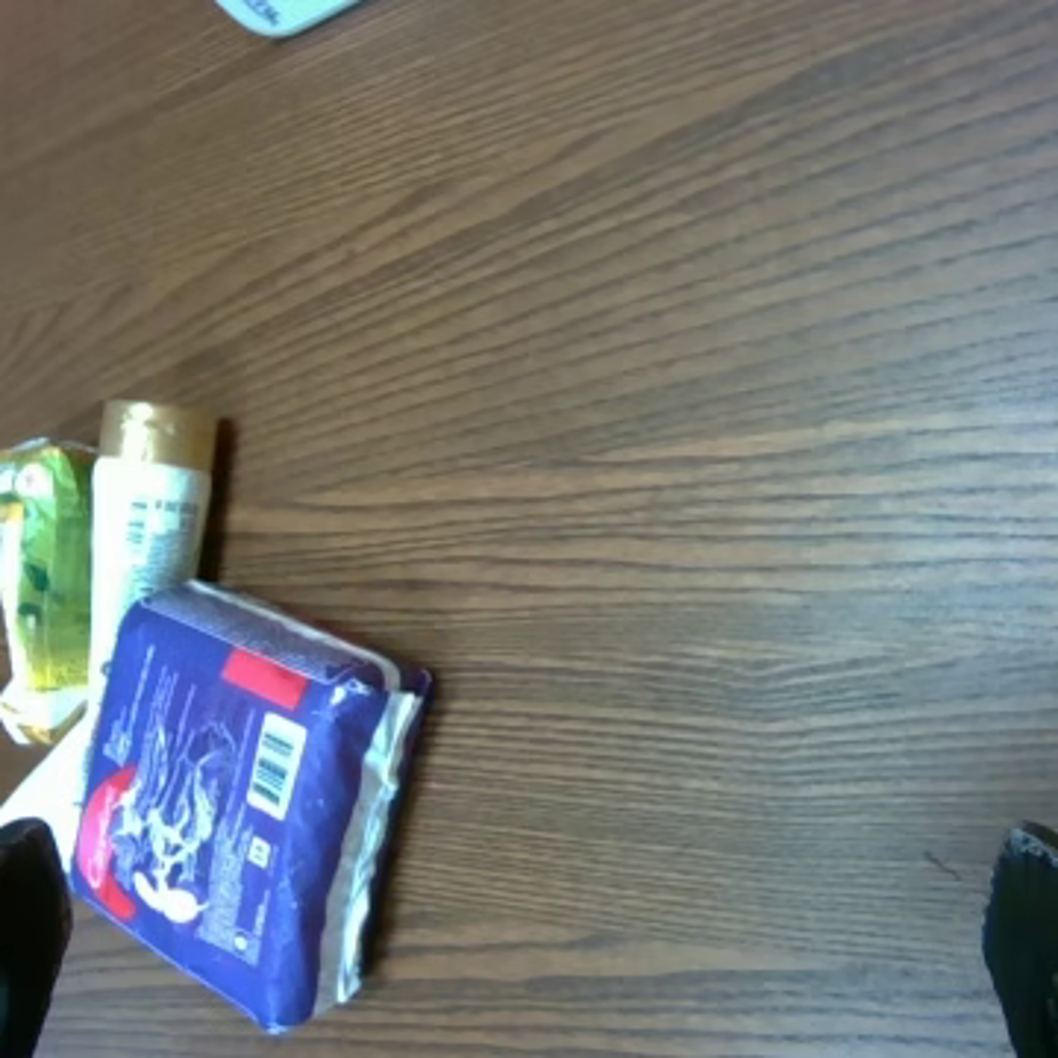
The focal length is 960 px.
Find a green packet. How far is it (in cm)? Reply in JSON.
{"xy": [36, 471], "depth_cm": 42.4}
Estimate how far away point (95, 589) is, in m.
0.40
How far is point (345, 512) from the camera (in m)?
0.39
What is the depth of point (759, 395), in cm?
31.0
